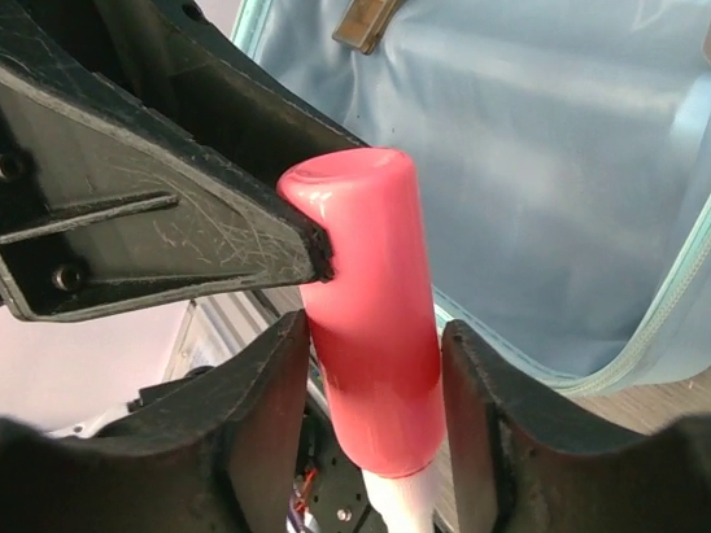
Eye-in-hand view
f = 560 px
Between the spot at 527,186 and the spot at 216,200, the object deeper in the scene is the spot at 527,186.
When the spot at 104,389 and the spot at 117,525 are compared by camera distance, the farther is the spot at 104,389.
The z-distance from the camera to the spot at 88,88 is 12.2 centimetres.
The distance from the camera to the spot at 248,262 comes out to 12.6 centimetres.
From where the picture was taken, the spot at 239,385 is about 9.6 centimetres away.
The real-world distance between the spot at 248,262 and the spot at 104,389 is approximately 69.3 centimetres.
